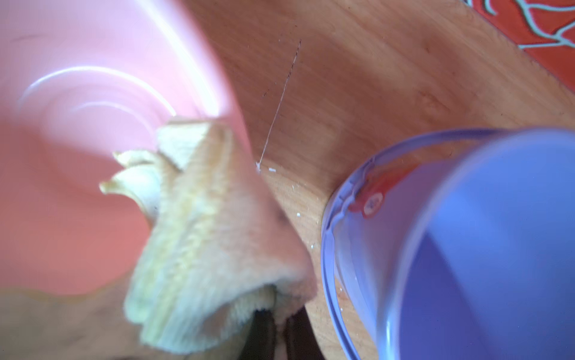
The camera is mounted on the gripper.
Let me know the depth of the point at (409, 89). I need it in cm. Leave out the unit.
30
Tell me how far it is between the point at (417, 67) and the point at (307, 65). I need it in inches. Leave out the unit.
7
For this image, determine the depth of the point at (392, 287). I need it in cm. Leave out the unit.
10
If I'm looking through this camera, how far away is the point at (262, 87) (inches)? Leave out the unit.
11
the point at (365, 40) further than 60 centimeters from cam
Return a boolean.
False
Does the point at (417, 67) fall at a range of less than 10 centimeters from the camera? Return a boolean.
False
